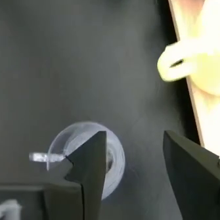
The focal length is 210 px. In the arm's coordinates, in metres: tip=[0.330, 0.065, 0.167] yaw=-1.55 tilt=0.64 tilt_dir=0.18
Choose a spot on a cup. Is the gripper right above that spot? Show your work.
Cup: pixel (115, 174)
Where the gripper would land: (137, 152)
Error right in the picture ≈ -0.028 m
Error up in the picture ≈ -0.026 m
Picture right, in the arm's axes = (cos(yaw), sin(yaw)) = (cos(-1.55), sin(-1.55)) = (0.021, -1.000)
Picture up, in the arm's axes = (-sin(yaw), cos(yaw)) = (1.000, 0.021)
Move = error right * picture right + error up * picture up = -0.028 * (0.021, -1.000) + (-0.026) * (1.000, 0.021) = (-0.027, 0.027) m
New position = tip + move = (0.330, 0.065) + (-0.027, 0.027) = (0.303, 0.092) m
Length of the move = sqrt((-0.027)^2 + 0.027^2) = 0.038 m
Lined up (within 0.02 m)? 0.038 >= 0.02, so no
